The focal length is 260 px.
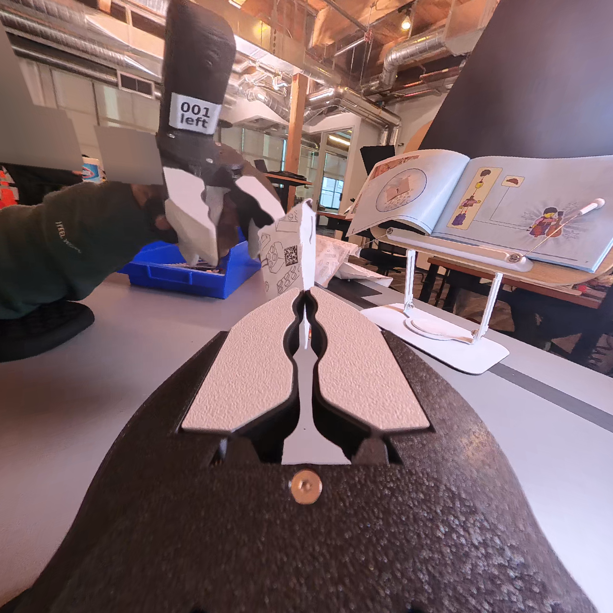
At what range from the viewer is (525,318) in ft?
5.650

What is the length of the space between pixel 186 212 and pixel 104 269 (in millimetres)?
208

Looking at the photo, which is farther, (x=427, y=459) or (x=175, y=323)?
(x=175, y=323)

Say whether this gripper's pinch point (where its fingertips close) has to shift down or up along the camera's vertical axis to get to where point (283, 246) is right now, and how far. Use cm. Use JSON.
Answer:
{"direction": "up", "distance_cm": 2.8}

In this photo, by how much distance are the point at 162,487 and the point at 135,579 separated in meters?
0.015

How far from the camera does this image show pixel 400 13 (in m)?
3.346

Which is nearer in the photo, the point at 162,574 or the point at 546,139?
the point at 162,574

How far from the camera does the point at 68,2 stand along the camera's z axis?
3.330 m

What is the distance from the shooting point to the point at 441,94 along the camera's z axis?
4.196 meters

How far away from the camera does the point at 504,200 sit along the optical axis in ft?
1.116

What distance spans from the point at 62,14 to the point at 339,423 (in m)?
6.118

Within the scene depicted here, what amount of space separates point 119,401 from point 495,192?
503mm

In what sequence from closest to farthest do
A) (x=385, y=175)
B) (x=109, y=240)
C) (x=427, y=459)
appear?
(x=427, y=459) < (x=109, y=240) < (x=385, y=175)

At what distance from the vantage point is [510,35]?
0.405 m

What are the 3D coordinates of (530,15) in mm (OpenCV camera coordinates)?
(341, -443, 392)

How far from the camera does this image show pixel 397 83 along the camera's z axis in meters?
4.229

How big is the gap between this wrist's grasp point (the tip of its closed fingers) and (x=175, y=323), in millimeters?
304

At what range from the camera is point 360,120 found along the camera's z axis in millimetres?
4801

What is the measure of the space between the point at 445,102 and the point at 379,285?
0.415 meters

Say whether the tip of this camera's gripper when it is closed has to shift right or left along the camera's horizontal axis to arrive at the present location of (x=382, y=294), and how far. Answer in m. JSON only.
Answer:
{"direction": "right", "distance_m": 0.191}

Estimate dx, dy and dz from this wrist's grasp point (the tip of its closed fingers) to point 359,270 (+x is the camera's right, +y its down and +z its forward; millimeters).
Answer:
(143, -89, 544)

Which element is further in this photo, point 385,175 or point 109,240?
point 385,175

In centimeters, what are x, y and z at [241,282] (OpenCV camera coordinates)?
(-14.1, -5.2, 56.0)

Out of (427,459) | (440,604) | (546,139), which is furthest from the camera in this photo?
(546,139)

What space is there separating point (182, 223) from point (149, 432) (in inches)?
5.51

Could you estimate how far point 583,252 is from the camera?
27.6cm

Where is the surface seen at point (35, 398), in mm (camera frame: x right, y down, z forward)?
(-237, 80, 225)
